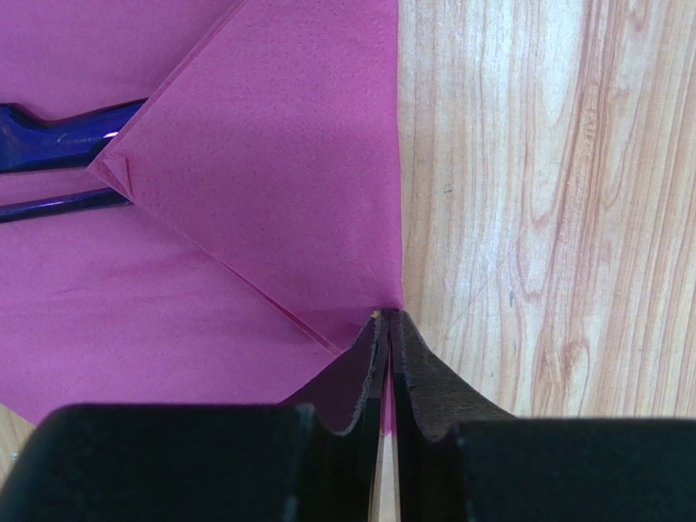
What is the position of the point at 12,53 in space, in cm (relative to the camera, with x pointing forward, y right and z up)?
(13.5, -9.0, 5.6)

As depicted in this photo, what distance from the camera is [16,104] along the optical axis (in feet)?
0.46

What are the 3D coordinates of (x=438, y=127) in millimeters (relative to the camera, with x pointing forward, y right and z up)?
(135, 26, 39)

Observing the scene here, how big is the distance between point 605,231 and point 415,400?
0.10 metres

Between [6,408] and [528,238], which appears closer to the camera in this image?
[528,238]

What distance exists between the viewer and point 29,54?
0.14 meters

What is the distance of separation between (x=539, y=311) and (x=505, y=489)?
0.13 meters

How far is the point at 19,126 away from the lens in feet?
0.45

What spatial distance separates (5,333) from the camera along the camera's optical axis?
158mm

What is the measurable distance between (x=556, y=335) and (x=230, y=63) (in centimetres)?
12.9

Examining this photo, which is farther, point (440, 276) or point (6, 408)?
point (6, 408)

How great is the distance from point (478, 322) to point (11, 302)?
148 millimetres

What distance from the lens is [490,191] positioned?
0.458 feet

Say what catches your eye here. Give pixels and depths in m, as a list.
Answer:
- napkin [281,185]: 0.138 m
- dark-purple utensils [30,139]: 0.138 m

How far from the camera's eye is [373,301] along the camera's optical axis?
0.15 metres

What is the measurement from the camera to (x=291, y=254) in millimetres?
143

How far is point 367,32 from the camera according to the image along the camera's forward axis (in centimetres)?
12.5
